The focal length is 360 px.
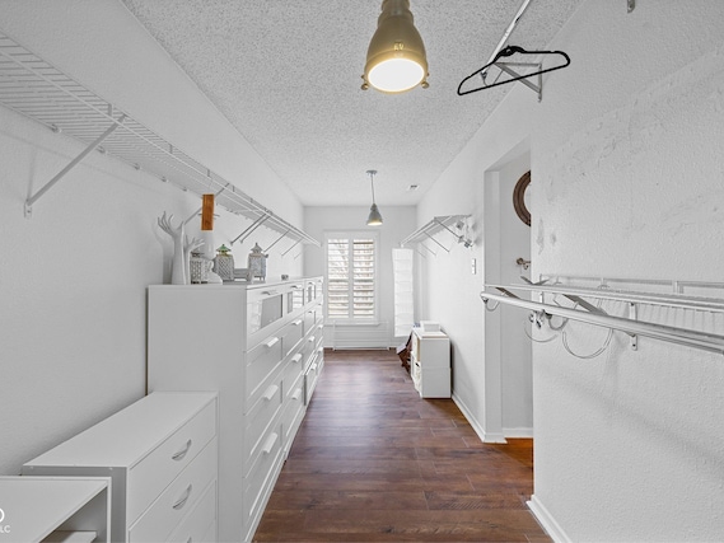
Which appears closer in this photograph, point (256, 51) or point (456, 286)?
point (256, 51)

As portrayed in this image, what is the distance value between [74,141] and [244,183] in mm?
1864

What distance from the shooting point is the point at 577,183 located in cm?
169

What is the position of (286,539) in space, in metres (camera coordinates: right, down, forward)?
(-0.40, 1.45, 1.93)

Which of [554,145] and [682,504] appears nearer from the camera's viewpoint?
[682,504]

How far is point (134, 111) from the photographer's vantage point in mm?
1681

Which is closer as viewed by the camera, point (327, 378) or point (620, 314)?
point (620, 314)

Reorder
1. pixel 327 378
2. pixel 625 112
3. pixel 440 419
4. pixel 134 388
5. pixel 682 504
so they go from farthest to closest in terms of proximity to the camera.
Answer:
pixel 327 378, pixel 440 419, pixel 134 388, pixel 625 112, pixel 682 504

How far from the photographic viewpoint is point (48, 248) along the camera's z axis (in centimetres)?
127

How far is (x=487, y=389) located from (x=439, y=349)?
1.12 m

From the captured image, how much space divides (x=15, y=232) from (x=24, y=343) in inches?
14.5

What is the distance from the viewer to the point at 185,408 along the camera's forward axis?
5.25 feet

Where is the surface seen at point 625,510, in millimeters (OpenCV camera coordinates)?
(996, 905, 1368)

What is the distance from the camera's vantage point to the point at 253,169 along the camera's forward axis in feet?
11.5

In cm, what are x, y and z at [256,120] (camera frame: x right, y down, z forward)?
(-84, -121, 287)

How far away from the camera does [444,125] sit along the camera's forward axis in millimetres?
3045

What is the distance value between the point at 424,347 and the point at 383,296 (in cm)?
256

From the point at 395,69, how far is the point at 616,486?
174 cm

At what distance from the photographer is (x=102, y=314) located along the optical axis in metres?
1.53

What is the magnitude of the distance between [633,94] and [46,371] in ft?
7.65

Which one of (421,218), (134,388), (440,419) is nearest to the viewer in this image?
(134,388)

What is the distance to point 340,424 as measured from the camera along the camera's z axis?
3.39m

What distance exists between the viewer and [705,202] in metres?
1.05
